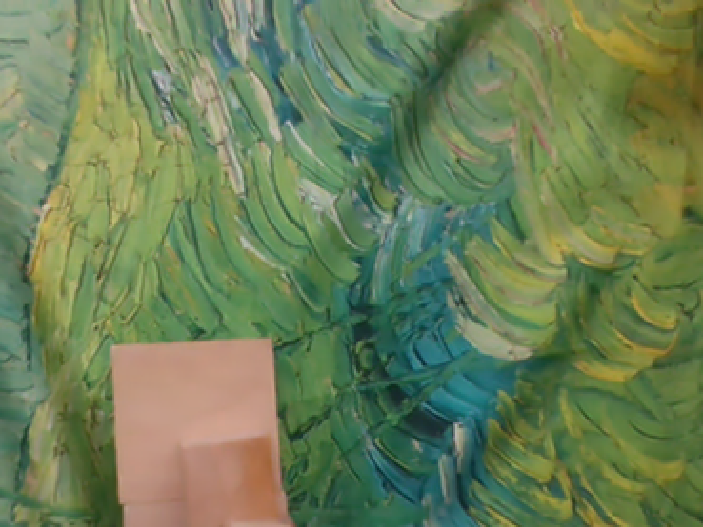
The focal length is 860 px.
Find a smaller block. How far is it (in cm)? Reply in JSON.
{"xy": [231, 474], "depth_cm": 29.3}
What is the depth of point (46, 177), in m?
0.38
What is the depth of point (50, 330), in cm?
37.2
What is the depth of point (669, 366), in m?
0.41
